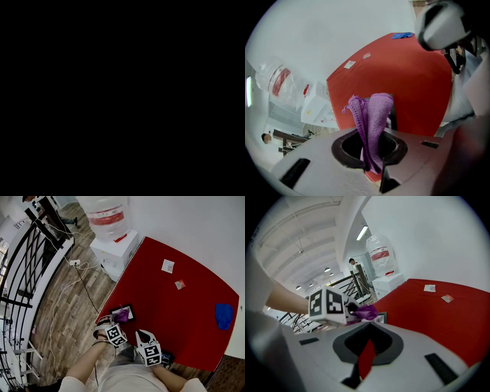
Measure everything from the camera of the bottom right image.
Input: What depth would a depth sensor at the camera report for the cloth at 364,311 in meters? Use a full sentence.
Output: Along the camera's viewing axis, the cloth at 364,311 is 0.21 meters out.
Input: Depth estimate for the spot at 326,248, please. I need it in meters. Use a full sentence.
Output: Relative to the camera, the spot at 326,248 sits at a depth of 2.92 meters.
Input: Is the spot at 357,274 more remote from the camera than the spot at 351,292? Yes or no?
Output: no
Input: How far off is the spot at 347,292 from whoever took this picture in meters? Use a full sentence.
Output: Judging by eye, the spot at 347,292 is 2.32 meters from the camera.
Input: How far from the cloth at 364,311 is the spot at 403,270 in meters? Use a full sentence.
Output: From the spot at 403,270 to the cloth at 364,311 it is 0.69 meters.
